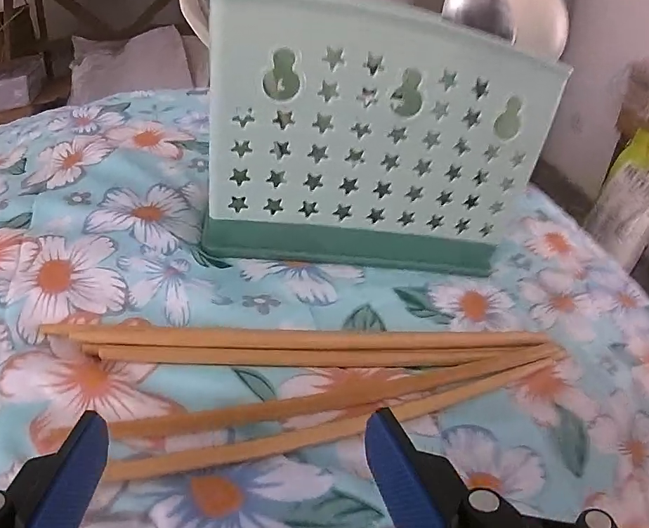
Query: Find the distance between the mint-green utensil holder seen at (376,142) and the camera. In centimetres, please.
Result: I'd estimate 20.5 centimetres.
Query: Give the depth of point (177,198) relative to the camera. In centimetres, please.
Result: Looks like 24.8 centimetres.
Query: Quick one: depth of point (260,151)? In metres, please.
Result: I'd estimate 0.201 metres.
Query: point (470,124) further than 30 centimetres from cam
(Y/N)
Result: N
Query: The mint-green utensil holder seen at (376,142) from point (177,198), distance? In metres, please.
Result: The distance is about 0.123 metres.
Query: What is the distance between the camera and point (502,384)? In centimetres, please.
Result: About 18.8 centimetres from the camera.
